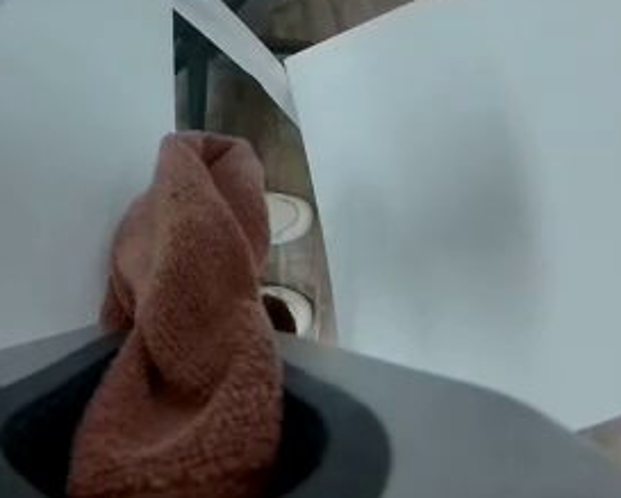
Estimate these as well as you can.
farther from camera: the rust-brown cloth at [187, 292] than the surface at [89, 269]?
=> No.
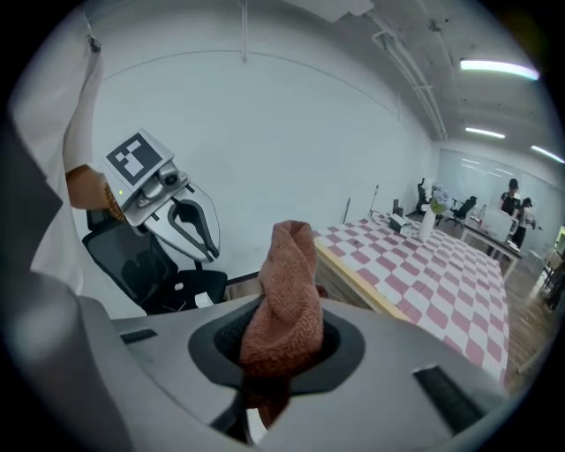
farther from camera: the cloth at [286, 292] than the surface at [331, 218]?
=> No.
